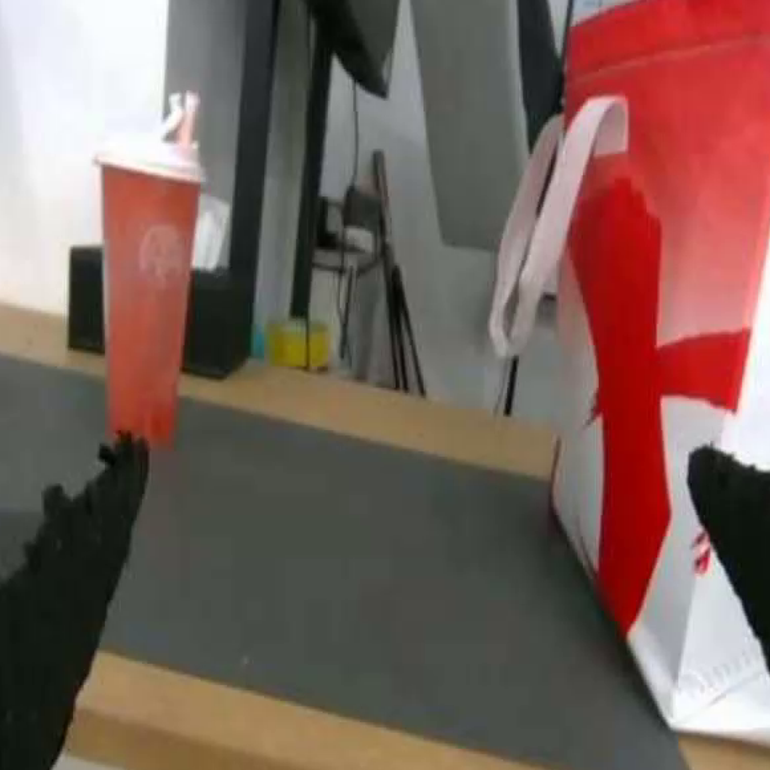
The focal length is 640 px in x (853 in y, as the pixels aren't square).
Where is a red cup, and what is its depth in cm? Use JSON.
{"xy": [149, 187], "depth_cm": 49.4}
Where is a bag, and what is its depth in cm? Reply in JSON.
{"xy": [765, 225], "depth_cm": 27.1}
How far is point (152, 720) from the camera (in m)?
0.261
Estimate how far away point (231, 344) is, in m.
0.814
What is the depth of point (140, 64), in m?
0.872
